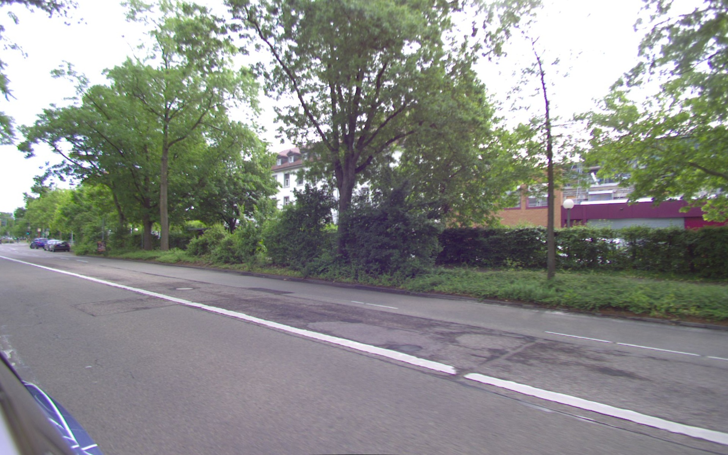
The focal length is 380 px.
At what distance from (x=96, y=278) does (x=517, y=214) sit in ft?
99.4

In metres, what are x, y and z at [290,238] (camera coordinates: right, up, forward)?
(-2.99, -0.51, 16.60)

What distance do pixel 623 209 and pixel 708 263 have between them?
14159 mm

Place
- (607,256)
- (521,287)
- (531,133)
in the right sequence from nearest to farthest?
(521,287) < (531,133) < (607,256)

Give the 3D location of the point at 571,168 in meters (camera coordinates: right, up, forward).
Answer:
(5.76, 1.53, 10.24)

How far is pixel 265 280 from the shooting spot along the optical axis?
14.1 m

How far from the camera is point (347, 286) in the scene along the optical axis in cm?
1332

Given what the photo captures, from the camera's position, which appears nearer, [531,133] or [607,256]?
[531,133]

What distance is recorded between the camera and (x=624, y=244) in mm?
16396

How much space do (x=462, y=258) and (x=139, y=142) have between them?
24885 millimetres

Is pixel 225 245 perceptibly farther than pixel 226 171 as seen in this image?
No

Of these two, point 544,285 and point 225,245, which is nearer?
point 544,285

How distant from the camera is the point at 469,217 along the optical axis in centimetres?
2236

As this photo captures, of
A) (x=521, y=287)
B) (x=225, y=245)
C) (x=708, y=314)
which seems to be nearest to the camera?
(x=708, y=314)

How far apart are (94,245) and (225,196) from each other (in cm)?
1361

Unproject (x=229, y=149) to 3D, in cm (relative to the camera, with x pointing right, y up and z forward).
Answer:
(-997, 575, 2921)

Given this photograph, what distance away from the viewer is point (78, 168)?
3018 centimetres

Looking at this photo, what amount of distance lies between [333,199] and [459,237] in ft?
28.8

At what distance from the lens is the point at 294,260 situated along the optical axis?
644 inches

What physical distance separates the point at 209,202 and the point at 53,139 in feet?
44.9

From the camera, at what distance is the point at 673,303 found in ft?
25.2

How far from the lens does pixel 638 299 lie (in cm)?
810

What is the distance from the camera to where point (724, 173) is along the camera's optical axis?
609 inches
